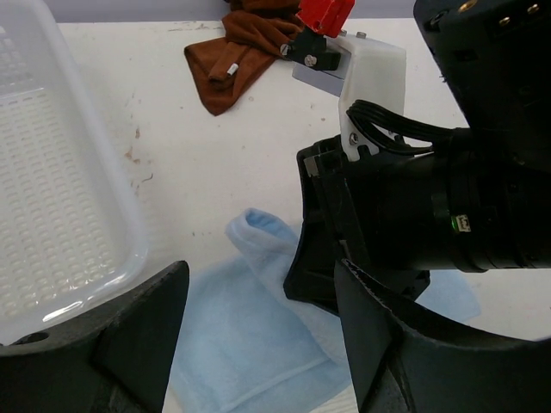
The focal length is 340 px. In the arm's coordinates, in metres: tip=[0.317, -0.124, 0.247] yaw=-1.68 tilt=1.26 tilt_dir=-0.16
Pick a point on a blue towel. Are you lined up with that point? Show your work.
Blue towel: at (256, 352)
Where the gripper would land if lowered vertically: (237, 318)
Offset right in the picture ~ 0.022 m
Offset up in the picture ~ -0.033 m
Picture right, in the arm's axes = (cos(yaw), sin(yaw)) = (cos(-1.68), sin(-1.68)) = (-0.109, -0.994)
Picture up, in the arm's axes = (-sin(yaw), cos(yaw)) = (0.994, -0.109)
Move = offset right * picture right + offset up * picture up = 0.022 * (-0.109, -0.994) + (-0.033) * (0.994, -0.109) = (-0.035, -0.018) m
Target = tip + move = (0.317, -0.124) + (-0.035, -0.018) = (0.282, -0.142) m
Distance to move = sqrt((-0.035)**2 + (-0.018)**2) = 0.039 m
Lined up (within 0.02 m)? 0.039 >= 0.02, so no
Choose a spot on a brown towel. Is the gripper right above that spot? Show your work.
Brown towel: at (259, 26)
Where the gripper would land if lowered vertically: (237, 318)
Offset right in the picture ~ 0.009 m
Offset up in the picture ~ 0.402 m
Picture right, in the arm's axes = (cos(yaw), sin(yaw)) = (cos(-1.68), sin(-1.68)) = (-0.109, -0.994)
Picture up, in the arm's axes = (-sin(yaw), cos(yaw)) = (0.994, -0.109)
Move = offset right * picture right + offset up * picture up = 0.009 * (-0.109, -0.994) + 0.402 * (0.994, -0.109) = (0.399, -0.053) m
Target = tip + move = (0.317, -0.124) + (0.399, -0.053) = (0.716, -0.177) m
Distance to move = sqrt(0.399**2 + (-0.053)**2) = 0.403 m
Lined up (within 0.02 m)? 0.403 >= 0.02, so no
